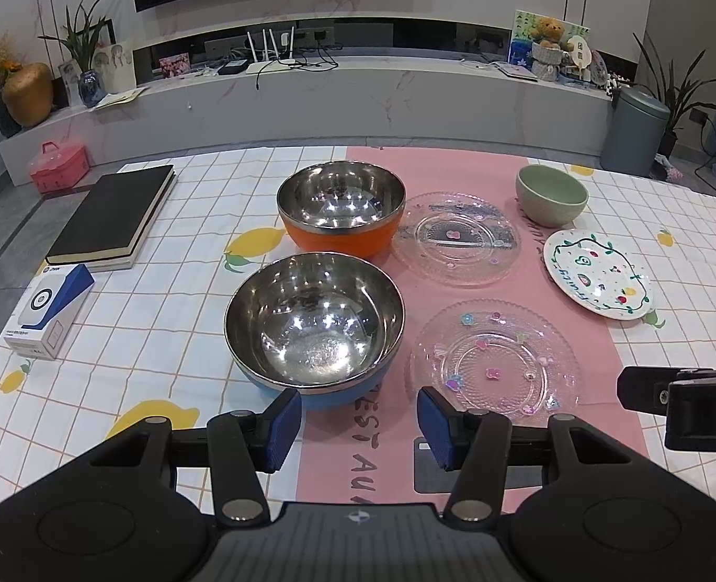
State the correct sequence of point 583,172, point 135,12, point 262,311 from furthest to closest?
point 135,12 > point 583,172 > point 262,311

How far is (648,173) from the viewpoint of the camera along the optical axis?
136.3 cm

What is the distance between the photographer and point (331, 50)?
4.877ft

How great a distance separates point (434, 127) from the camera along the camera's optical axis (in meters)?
1.524

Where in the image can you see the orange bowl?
(340, 208)

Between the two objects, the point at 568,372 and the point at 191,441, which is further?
the point at 568,372

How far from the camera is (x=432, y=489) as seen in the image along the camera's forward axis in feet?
0.816

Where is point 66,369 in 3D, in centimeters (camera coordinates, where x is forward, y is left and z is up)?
(31.3, 30.0, -7.8)

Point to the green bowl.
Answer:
[552, 194]

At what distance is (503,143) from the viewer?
1554mm

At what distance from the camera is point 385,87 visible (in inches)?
55.15

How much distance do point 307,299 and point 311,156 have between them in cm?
34.7

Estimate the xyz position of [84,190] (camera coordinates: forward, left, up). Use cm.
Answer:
(141.2, 123.5, 46.7)

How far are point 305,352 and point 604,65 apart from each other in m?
2.029

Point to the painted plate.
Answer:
(599, 275)

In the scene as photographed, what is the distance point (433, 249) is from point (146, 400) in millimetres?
329

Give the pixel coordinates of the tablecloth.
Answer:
[158,316]

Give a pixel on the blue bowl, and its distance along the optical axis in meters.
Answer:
[314, 321], 0.315 meters

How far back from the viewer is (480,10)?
1333mm

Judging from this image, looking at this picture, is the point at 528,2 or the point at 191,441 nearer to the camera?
the point at 191,441

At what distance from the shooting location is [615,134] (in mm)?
1354

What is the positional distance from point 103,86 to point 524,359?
2048mm
